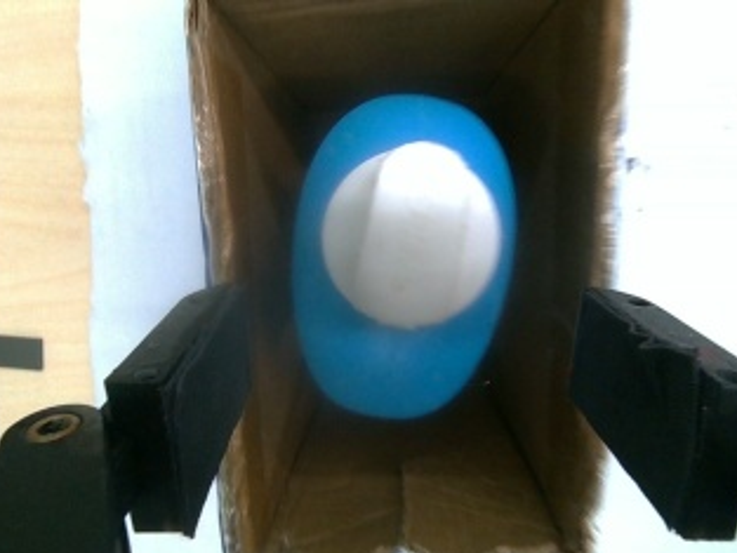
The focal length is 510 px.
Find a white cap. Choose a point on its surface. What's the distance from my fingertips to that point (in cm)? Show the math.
Where the fingertips would meet: at (402, 316), depth: about 11.4 cm
White cap: at (410, 220), depth: about 8.8 cm
Forward = object depth - fingertip depth = 8.8 - 11.4 = -2.6 cm
Right of the fingertips: about -0.1 cm
Down from the fingertips: about -1.8 cm
Total distance = sqrt(forward^2 + right^2 + down^2) = sqrt((-2.6)^2 + (-0.1)^2 + (-1.8)^2) = 3.2 cm
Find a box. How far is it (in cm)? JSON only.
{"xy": [462, 485], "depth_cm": 16.4}
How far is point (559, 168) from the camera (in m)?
0.142
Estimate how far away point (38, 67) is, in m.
0.304
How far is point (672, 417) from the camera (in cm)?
6.9
